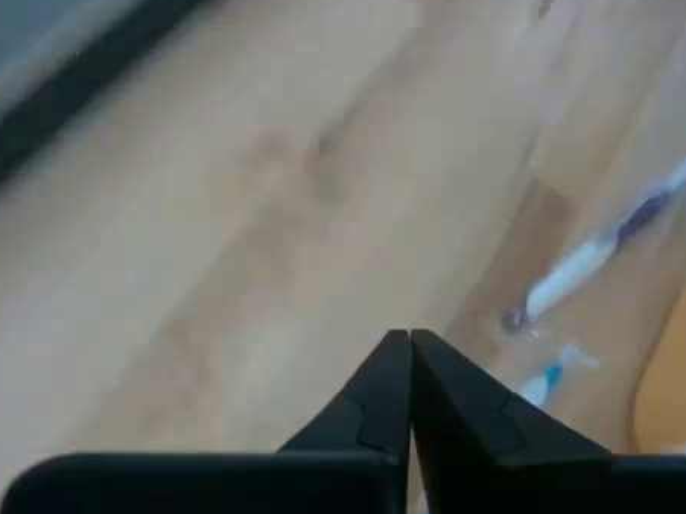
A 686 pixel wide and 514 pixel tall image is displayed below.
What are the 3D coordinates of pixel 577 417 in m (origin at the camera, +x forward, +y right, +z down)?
(0.214, 0.105, 0.072)

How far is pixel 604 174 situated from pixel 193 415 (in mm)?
236

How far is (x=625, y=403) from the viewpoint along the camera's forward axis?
0.217 meters

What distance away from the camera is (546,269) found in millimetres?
236

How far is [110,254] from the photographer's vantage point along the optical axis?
0.740 ft

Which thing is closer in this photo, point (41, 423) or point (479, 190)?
point (41, 423)

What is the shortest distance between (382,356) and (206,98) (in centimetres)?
20.9

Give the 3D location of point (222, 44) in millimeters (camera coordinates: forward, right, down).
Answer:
(266, -64, -113)

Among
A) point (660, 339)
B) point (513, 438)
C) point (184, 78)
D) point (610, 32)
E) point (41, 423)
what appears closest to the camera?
point (513, 438)

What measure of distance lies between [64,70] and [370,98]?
148mm

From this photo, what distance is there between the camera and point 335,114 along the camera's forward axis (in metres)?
0.257

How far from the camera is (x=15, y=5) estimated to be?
0.879 ft

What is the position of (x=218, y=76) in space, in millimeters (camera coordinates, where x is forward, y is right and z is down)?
(260, -65, -94)

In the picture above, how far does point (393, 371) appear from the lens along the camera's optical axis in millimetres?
81

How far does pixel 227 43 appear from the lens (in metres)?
0.267

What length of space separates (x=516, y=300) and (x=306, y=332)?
0.100 metres

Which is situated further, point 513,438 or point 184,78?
point 184,78

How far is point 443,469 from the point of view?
7.5 centimetres

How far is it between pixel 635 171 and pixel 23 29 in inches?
13.06

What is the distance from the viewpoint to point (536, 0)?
0.963ft

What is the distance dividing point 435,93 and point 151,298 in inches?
7.01

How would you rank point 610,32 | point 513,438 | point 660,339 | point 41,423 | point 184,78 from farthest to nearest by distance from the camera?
1. point 610,32
2. point 184,78
3. point 660,339
4. point 41,423
5. point 513,438
